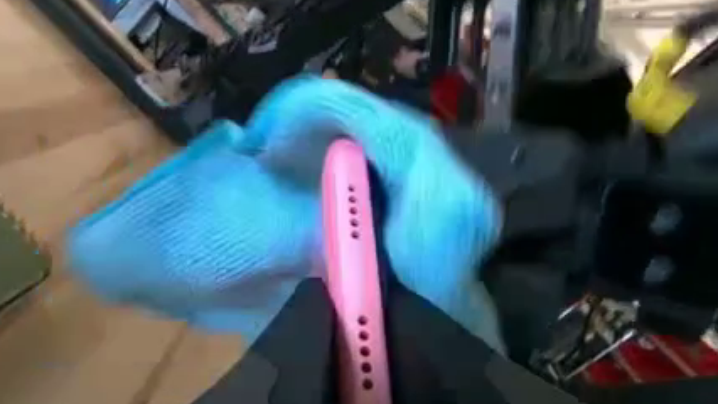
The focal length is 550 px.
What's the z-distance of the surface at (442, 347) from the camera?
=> Depth: 77 mm.
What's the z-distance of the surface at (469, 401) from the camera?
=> Depth: 63 mm.
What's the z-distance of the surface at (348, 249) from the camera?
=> Depth: 96 mm.
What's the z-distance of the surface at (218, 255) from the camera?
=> Depth: 127 mm.
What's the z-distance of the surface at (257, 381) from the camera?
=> Depth: 65 mm.
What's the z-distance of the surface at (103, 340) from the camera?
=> Depth: 326 mm.
